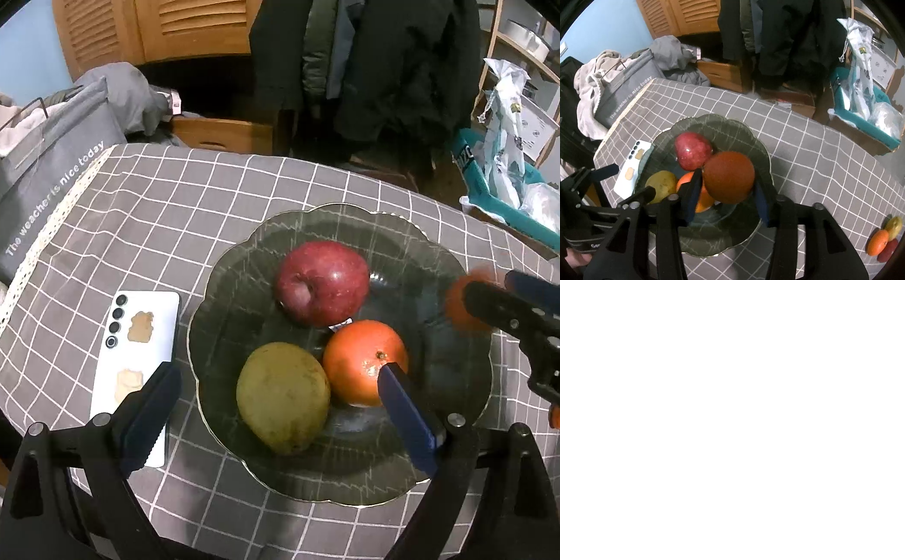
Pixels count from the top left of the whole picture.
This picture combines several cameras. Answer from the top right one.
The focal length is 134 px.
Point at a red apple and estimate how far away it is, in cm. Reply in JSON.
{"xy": [692, 151], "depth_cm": 20.1}
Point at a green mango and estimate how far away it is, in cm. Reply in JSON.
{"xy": [661, 185], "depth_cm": 18.6}
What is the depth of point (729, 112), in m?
0.28
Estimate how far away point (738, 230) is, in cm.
16.8
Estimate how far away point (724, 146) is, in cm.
25.6
